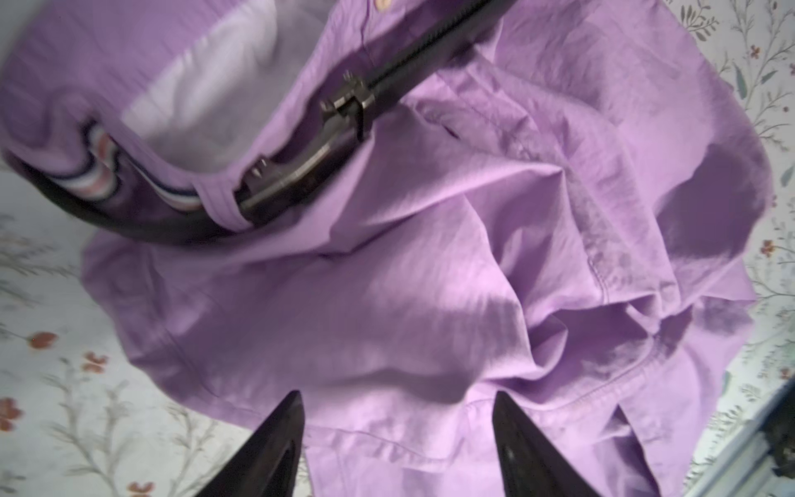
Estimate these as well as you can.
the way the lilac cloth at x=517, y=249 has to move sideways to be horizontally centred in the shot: left.
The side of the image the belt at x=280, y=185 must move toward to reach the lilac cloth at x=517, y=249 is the right.
